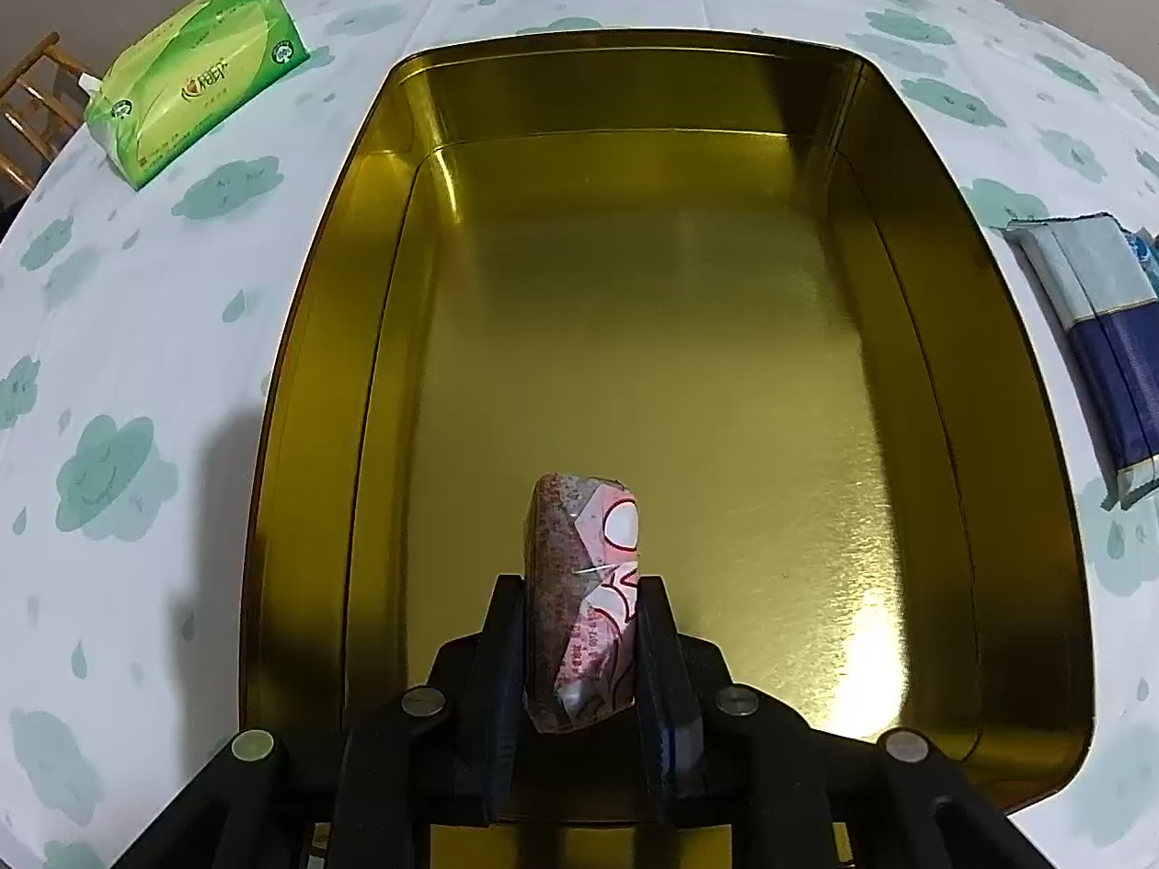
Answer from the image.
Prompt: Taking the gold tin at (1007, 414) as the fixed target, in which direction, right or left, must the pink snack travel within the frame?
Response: right

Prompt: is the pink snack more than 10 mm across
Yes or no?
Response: yes

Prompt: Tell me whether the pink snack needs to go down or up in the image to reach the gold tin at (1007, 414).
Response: up

